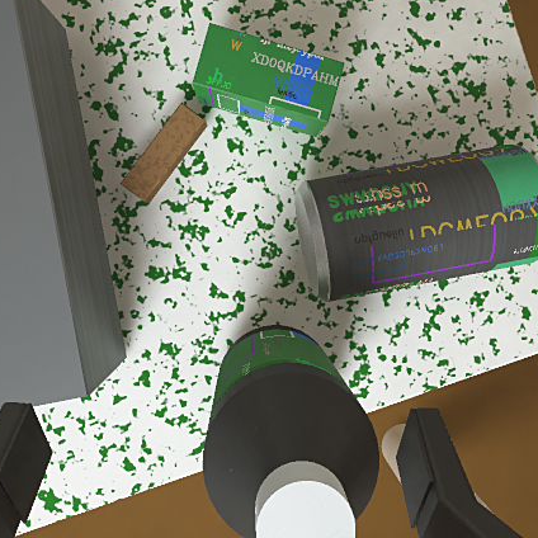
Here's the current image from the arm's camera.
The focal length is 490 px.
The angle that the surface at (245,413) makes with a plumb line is 36°.
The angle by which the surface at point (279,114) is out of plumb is 1°.
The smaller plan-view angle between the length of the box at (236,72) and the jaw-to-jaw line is 15°.
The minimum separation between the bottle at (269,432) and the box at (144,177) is 97 millimetres.
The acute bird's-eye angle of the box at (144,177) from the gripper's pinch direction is 54°.
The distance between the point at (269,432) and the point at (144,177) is 163 millimetres.
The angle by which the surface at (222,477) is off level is 54°.
